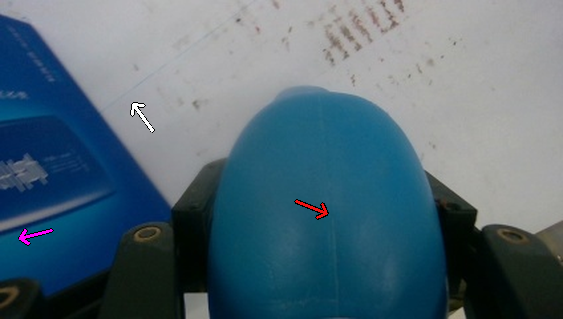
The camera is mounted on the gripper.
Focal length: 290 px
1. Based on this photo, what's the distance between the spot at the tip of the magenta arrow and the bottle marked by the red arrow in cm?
Best guess: 15.3 centimeters.
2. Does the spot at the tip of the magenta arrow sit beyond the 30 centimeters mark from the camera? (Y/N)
N
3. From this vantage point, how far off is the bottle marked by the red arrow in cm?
Around 6.6 centimeters.
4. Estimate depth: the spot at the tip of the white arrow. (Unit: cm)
24.2 centimeters from the camera.
